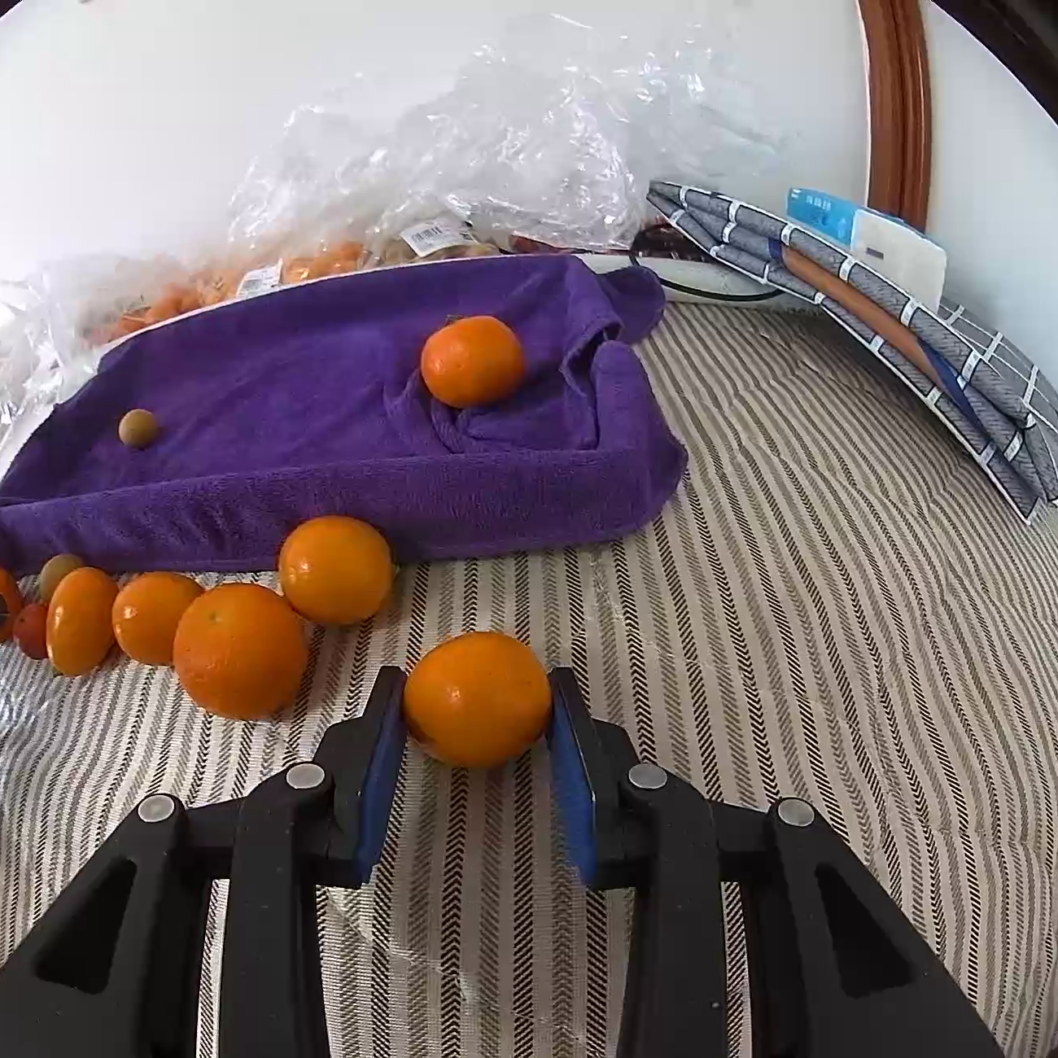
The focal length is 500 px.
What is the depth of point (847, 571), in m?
0.137
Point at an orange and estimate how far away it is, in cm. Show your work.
Pixel: (477, 698)
Edge pixels: (413, 736), (541, 665)
Span in pixels = √((541 - 413)² + (736 - 665)²) = 146 px
Actual span ≈ 3.1 cm
Distance from the camera = focal length × actual span / span in pixels = 500 × 3.1 / 146 = 10.6 cm
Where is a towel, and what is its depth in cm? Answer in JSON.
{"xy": [321, 391], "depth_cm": 23.8}
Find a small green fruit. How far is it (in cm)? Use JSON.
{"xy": [137, 428], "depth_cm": 23.0}
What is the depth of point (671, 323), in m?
0.267
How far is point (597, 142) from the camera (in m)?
0.235
